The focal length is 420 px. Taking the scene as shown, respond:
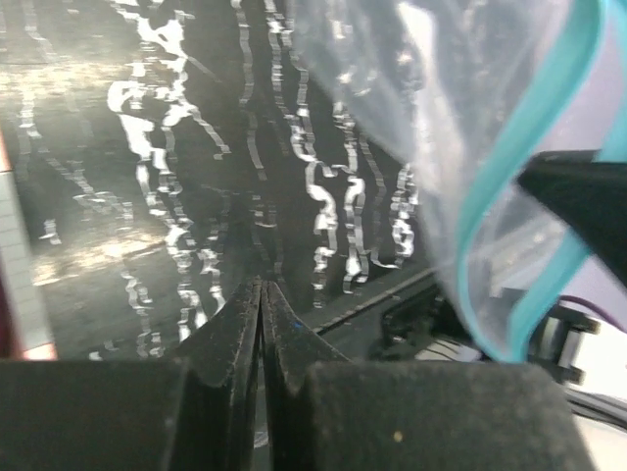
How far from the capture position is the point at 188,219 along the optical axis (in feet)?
0.998

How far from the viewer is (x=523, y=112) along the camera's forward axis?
172mm

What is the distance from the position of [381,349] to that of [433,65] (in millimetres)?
305

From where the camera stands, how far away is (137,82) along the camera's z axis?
0.267 metres

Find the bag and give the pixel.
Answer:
[446,127]

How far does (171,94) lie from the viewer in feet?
0.929

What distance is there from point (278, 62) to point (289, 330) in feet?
0.945

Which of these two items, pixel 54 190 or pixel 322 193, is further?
pixel 322 193

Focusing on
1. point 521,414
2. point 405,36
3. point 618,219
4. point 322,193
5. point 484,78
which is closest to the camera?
point 521,414

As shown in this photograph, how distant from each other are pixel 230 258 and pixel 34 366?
304 millimetres

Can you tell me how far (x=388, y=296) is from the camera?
18.29 inches

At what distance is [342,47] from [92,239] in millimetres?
262

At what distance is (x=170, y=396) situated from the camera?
3.2 centimetres

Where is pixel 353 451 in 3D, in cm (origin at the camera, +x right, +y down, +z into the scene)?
(0.3, 1.5, 3.0)

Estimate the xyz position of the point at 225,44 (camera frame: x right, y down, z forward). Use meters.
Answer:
(-0.064, -0.139, 0.304)

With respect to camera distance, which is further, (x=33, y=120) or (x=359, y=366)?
(x=33, y=120)

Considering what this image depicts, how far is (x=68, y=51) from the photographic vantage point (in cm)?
23.9

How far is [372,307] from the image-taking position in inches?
17.73
